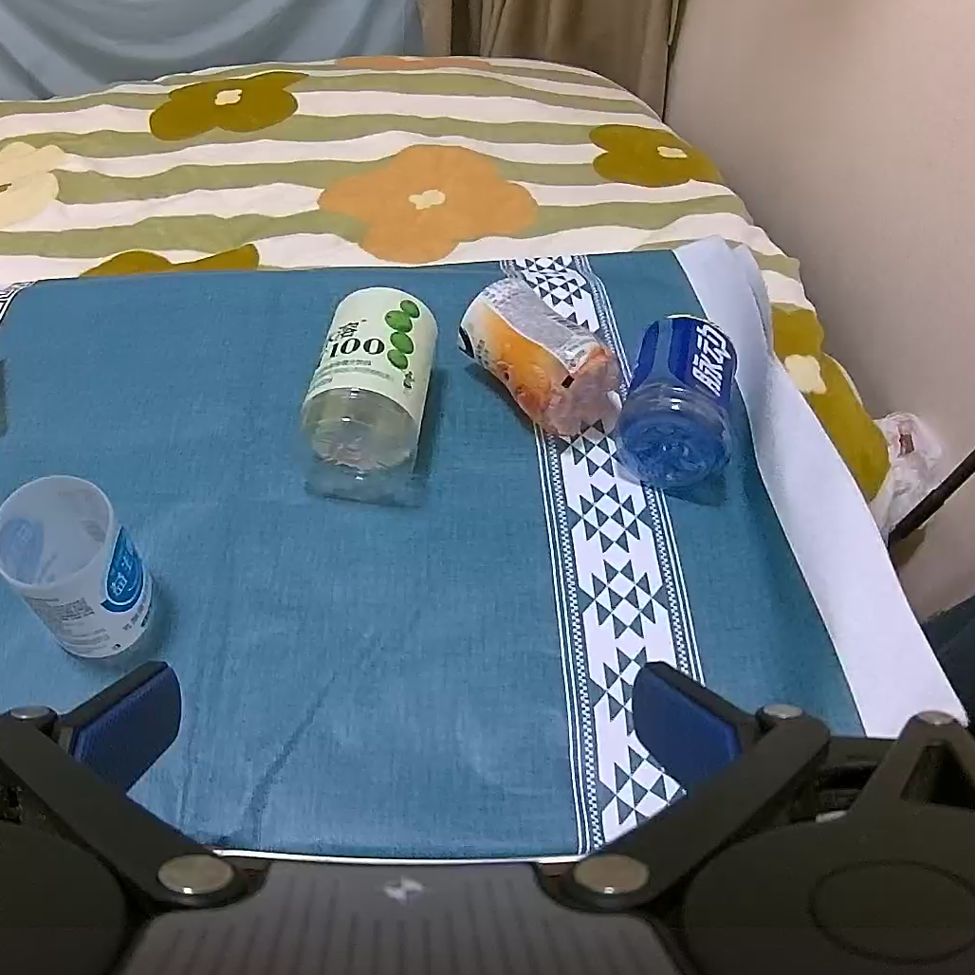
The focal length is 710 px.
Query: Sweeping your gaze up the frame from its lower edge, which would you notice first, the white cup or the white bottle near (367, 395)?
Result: The white cup.
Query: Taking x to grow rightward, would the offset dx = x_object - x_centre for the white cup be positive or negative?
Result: Negative.
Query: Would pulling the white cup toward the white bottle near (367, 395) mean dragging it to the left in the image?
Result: No.
